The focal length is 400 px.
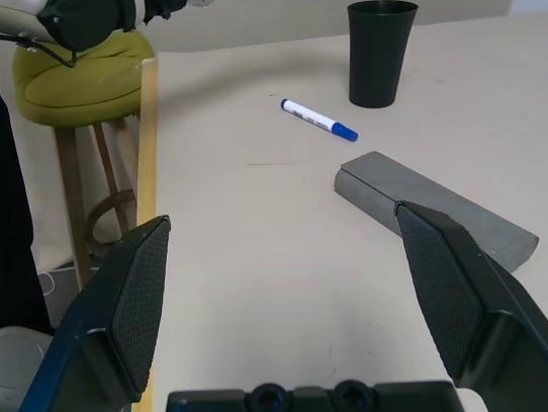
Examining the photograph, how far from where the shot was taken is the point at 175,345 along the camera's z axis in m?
0.26

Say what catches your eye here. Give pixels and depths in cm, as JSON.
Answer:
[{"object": "yellow-green stool", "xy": [88, 73], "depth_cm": 89.1}]

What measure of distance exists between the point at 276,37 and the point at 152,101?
0.67 meters

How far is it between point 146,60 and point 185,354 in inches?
25.32

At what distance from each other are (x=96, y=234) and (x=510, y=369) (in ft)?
4.70

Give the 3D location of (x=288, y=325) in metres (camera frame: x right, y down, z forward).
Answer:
(0.010, 0.080, 0.268)

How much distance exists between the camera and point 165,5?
391 mm

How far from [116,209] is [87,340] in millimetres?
1327

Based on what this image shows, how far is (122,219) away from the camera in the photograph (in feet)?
4.40

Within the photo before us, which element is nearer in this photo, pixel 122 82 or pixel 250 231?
pixel 250 231

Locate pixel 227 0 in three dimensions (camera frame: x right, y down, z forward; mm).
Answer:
(-123, -553, 1058)

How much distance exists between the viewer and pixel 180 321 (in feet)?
0.89

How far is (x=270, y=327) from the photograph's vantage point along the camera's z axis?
267 millimetres

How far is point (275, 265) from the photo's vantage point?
31.2 cm

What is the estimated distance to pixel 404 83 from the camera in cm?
59.9

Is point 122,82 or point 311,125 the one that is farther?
point 122,82

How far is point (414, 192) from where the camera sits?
335 millimetres

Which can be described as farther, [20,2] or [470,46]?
[470,46]
